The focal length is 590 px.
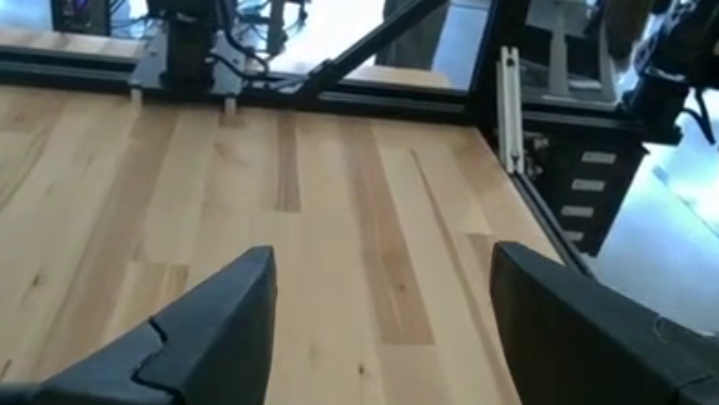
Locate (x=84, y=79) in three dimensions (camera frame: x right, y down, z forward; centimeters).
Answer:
(-31.7, -14.2, 65.8)

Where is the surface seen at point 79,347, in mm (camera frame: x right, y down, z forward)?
(-176, 91, 365)

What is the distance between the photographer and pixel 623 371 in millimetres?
69

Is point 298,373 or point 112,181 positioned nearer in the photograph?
point 298,373

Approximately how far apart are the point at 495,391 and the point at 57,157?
1.408 ft

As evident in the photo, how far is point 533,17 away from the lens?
212.0 centimetres

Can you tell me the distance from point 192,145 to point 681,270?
2114 millimetres

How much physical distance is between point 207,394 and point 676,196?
118.58 inches

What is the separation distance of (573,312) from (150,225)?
17.64 inches

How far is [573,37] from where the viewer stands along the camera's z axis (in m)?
2.184

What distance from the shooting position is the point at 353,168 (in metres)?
0.615

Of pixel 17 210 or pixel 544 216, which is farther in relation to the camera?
pixel 544 216

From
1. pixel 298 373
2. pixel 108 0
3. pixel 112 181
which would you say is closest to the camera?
pixel 298 373

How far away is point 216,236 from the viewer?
481 mm

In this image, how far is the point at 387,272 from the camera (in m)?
0.481

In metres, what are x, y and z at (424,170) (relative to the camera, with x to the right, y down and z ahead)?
(0.068, -0.035, 0.637)

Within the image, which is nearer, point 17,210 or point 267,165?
point 17,210

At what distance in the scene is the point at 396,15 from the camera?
674 millimetres

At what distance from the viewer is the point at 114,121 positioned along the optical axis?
2.020 ft

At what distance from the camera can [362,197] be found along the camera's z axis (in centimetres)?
57.3

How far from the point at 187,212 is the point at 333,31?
2.883 metres

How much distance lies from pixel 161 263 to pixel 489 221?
0.305 m

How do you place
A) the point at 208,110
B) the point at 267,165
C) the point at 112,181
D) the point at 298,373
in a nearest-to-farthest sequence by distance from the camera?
the point at 298,373
the point at 112,181
the point at 267,165
the point at 208,110
